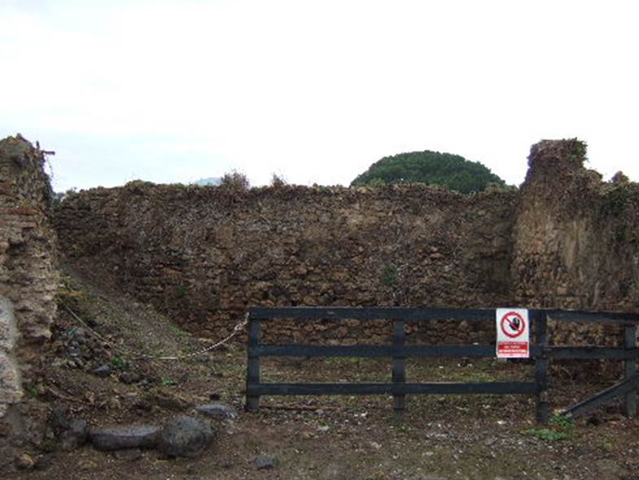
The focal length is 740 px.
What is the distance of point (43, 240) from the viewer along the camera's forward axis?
7436 mm

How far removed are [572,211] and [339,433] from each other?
21.7ft

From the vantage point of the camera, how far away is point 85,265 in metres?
15.6

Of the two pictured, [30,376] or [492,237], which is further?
[492,237]

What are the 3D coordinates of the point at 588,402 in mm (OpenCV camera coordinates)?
(3000, 1819, 8116)

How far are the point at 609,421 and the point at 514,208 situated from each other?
7686mm

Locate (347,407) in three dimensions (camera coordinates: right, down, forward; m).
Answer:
(0.34, 1.97, 8.67)

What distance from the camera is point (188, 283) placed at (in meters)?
15.4

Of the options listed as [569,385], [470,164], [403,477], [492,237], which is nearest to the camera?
[403,477]

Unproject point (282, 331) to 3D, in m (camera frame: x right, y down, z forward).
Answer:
(-0.74, 1.84, 14.95)

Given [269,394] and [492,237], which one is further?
[492,237]

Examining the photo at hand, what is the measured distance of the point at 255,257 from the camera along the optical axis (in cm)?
1533

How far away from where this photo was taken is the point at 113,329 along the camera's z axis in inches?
456

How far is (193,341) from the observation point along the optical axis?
13.6m

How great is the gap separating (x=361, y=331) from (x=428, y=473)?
8.24 meters

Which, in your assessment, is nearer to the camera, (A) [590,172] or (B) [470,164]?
(A) [590,172]

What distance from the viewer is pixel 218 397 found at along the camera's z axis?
8.86 metres

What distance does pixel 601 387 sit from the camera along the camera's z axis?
1028cm

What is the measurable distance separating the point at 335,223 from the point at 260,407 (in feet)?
24.6

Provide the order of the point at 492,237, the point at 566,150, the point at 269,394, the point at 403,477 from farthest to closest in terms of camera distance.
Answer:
the point at 492,237, the point at 566,150, the point at 269,394, the point at 403,477

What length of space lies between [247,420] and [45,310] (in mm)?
2326

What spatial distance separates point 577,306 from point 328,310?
5433 mm

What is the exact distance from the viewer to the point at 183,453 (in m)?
7.00
